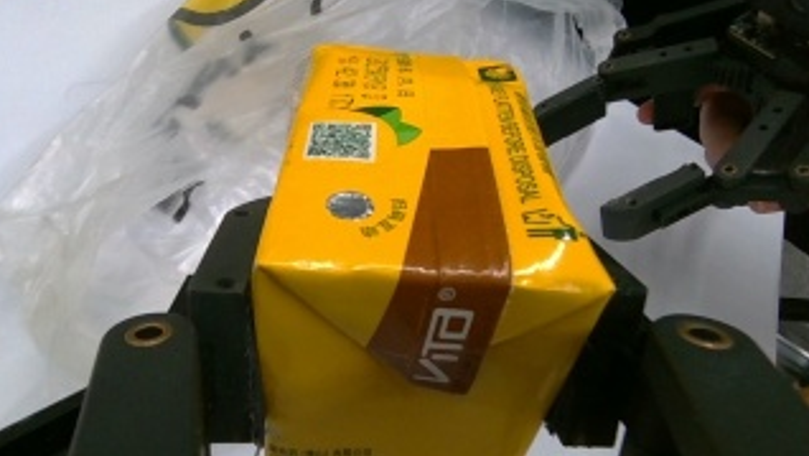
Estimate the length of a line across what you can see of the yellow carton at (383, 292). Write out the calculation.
Physical size ≈ 4.5 cm
Edge pixels: (253, 292), (611, 292)
Apparent size = 611 - 253 = 358 px
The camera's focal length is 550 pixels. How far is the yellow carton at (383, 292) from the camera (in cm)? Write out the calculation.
Depth = focal length * physical size / apparent size = 550 * 4.5 / 358 = 6.9 cm
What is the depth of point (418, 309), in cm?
7.1
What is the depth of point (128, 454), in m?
0.054
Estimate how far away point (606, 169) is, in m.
0.384
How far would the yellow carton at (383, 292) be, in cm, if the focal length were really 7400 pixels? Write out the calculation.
Depth = focal length * physical size / apparent size = 7400 * 4.5 / 358 = 93.0 cm
